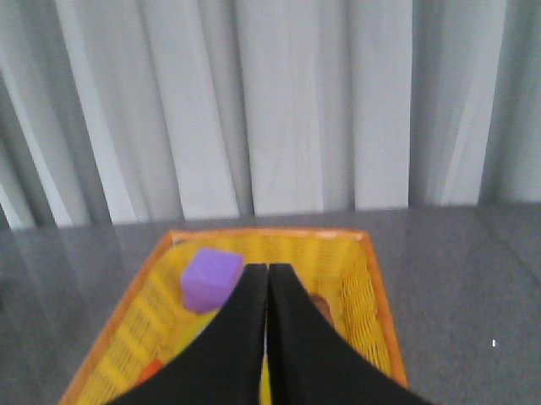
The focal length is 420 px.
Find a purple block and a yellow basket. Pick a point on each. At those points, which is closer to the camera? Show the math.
Purple block: pixel (209, 278), depth ≈ 50.2 cm
Yellow basket: pixel (333, 261), depth ≈ 58.0 cm
Depths: 50.2 < 58.0
Closer to the camera: purple block
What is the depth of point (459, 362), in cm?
45.6
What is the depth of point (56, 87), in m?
0.664
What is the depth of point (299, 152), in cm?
70.4
